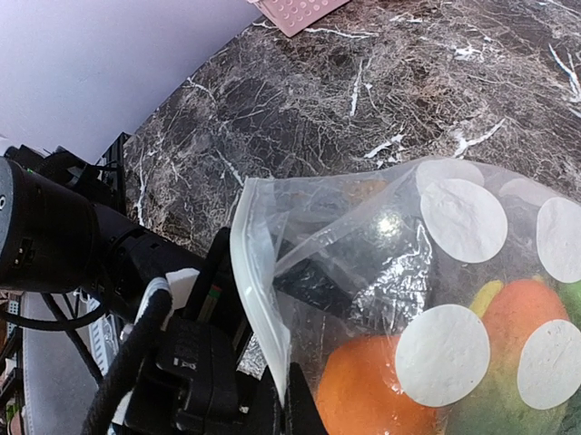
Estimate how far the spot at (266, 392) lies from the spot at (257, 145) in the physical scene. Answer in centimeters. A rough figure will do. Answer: Roughly 30 centimeters.
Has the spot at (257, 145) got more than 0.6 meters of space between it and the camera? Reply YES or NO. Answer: NO.
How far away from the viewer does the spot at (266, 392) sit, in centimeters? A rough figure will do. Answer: I'd estimate 7 centimeters.
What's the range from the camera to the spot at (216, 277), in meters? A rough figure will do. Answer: Close to 0.14 meters.
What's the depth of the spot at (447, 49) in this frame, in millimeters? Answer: Roughly 259 millimeters.
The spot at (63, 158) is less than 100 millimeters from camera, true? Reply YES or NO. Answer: NO.
